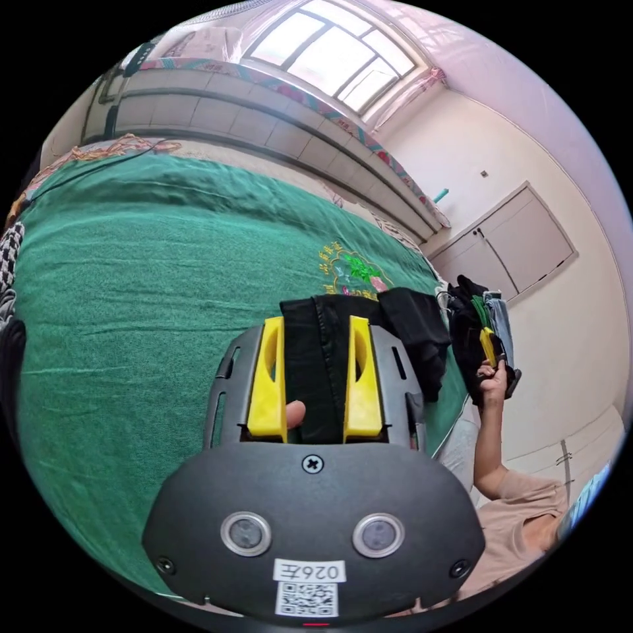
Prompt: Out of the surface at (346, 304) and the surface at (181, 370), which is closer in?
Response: surface at (181, 370)

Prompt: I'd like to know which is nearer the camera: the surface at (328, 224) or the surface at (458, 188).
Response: surface at (328, 224)

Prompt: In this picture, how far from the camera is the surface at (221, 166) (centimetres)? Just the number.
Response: 39.2

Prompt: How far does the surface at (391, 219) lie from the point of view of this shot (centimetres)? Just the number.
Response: 210.1

